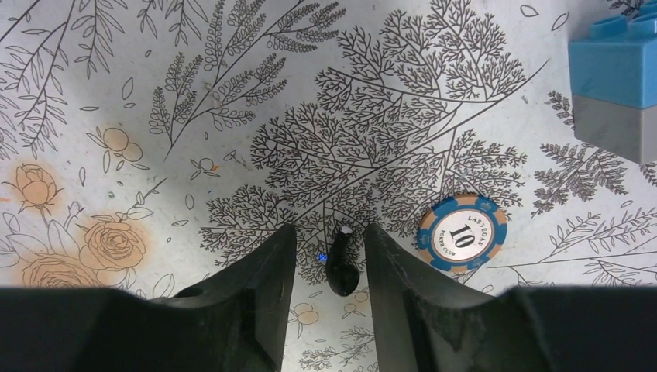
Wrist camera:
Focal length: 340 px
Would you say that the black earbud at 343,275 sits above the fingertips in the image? no
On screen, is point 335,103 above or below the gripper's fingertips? above
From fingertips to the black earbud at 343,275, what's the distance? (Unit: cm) roughly 2.2 cm
